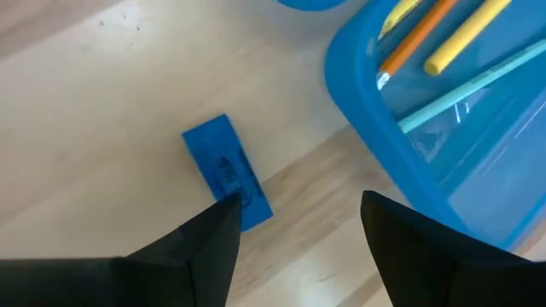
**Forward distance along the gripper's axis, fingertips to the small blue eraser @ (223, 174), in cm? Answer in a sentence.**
Only counting the approach direction, the small blue eraser @ (223, 174) is forward of the fingertip plane by 1.4 cm.

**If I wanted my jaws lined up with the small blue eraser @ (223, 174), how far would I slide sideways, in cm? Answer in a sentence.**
Lining my fingers up with the small blue eraser @ (223, 174) takes a sideways move of 3.3 cm left.

